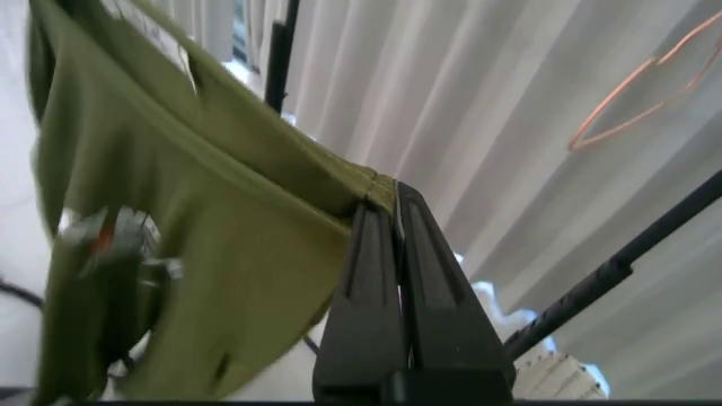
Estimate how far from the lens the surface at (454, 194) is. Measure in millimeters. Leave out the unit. 1311
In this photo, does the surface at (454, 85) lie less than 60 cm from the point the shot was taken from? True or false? False.
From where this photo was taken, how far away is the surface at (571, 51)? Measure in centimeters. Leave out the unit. 92.8
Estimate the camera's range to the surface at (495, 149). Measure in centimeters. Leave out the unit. 114.4
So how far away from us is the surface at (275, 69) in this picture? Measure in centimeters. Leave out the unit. 78.2
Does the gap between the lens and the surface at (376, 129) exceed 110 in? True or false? False.
